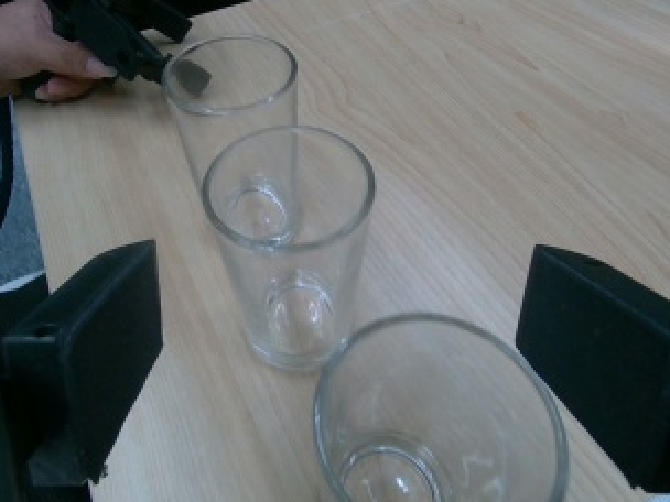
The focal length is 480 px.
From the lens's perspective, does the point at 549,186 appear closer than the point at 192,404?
No

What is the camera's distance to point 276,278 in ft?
0.56

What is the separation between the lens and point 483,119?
371mm

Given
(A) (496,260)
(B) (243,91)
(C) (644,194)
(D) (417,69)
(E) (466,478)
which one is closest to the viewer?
(E) (466,478)

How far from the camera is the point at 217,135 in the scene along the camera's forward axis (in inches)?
8.24

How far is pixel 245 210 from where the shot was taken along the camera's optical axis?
20.9 centimetres

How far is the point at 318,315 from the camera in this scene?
199mm

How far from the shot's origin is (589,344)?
8.4 centimetres

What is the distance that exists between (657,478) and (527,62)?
0.41 metres

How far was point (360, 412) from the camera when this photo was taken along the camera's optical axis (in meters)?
0.17

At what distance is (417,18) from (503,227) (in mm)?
259

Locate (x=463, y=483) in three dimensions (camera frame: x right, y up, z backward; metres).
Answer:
(0.049, -0.089, -0.189)

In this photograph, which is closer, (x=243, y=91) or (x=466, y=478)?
(x=466, y=478)

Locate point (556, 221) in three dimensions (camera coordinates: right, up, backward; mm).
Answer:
(137, 19, -312)

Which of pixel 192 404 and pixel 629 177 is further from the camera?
pixel 629 177

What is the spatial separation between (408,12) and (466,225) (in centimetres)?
27.0

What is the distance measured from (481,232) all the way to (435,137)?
0.299 feet

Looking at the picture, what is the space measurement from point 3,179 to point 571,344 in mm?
496

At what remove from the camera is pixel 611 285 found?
0.08m

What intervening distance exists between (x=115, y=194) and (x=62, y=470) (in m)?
0.28

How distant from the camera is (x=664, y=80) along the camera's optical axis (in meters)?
0.41

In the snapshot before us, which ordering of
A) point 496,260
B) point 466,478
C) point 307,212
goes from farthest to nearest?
point 496,260, point 307,212, point 466,478

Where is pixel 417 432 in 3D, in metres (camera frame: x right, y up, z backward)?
(0.032, -0.072, -0.194)
